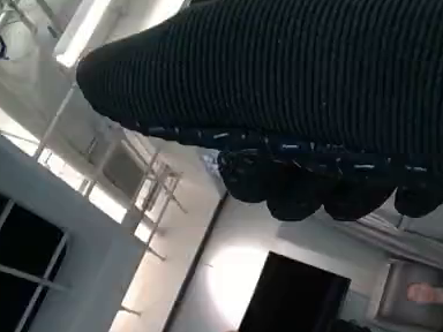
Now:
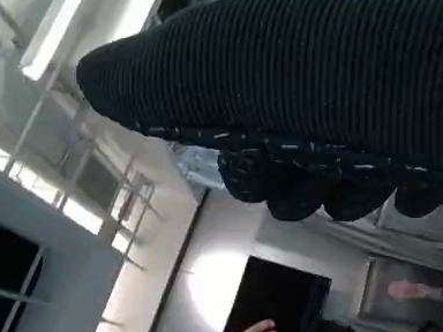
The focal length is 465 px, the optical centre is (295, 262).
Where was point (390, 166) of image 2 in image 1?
on the gripper
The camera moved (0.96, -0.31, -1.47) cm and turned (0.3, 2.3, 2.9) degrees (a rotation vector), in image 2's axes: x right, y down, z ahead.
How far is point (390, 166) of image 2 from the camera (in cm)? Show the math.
Match in image 1: it moves with the camera, so can't triangulate
Estimated depth ≈ 7.3 cm
